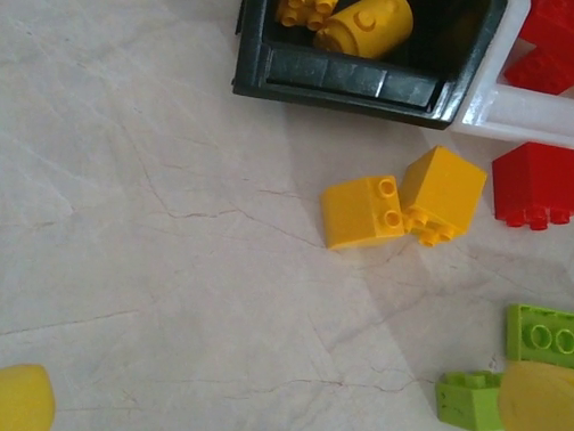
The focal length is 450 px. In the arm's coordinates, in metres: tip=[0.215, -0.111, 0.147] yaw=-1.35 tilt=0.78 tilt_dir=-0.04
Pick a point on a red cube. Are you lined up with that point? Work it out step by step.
Red cube: at (534, 183)
Where the gripper would land if lowered straight down: (208, 368)
Gap right in the picture ≈ 0.171 m
Gap up in the picture ≈ 0.094 m
Picture right, in the arm's axes = (cos(yaw), sin(yaw)) = (cos(-1.35), sin(-1.35)) = (0.219, -0.976)
Picture up, in the arm's axes = (-sin(yaw), cos(yaw)) = (0.976, 0.219)
Move = gap right × picture right + gap up × picture up = 0.171 × (0.219, -0.976) + 0.094 × (0.976, 0.219) = (0.129, -0.146) m
Target = tip + move = (0.215, -0.111) + (0.129, -0.146) = (0.344, -0.257) m
Distance to move = √(0.129² + (-0.146)²) = 0.195 m
Lined up (within 0.02 m)? 0.195 ≥ 0.02, so no
